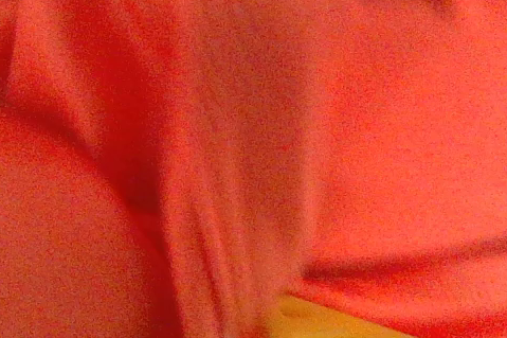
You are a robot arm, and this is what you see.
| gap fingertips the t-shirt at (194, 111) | 1.8in |
